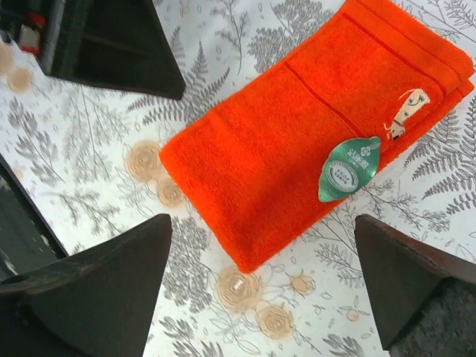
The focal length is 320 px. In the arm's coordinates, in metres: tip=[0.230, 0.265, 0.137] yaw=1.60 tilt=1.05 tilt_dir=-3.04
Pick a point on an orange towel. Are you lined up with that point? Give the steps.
Orange towel: at (244, 159)
Where the gripper would land if it went straight down: (283, 226)
Error right in the picture: about -0.031 m
Error up in the picture: about 0.057 m
Picture right, in the arm's axes = (cos(yaw), sin(yaw)) = (cos(1.60), sin(1.60)) = (-0.029, 1.000)
Picture up, in the arm's axes = (-sin(yaw), cos(yaw)) = (-1.000, -0.029)
Move = error right * picture right + error up * picture up = -0.031 * (-0.029, 1.000) + 0.057 * (-1.000, -0.029) = (-0.056, -0.033) m
Goal = tip + move = (0.230, 0.265) + (-0.056, -0.033) = (0.174, 0.232) m
Length of the move = sqrt((-0.056)^2 + (-0.033)^2) = 0.065 m
Lined up (within 0.02 m)? 0.065 >= 0.02, so no
